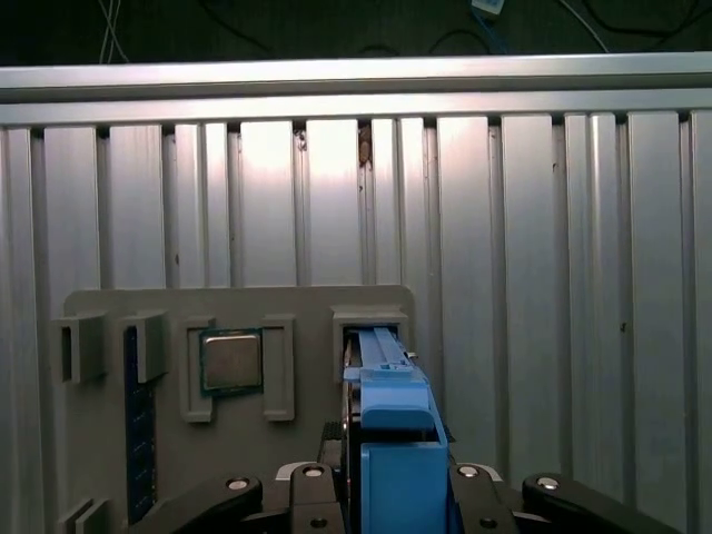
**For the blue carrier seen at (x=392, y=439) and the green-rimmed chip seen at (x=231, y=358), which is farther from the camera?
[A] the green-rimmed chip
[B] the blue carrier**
[A]

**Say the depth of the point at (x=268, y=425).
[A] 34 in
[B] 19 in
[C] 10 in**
[C]

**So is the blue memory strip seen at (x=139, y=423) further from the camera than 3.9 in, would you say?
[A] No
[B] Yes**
[B]

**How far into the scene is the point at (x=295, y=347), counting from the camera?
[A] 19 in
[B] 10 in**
[B]

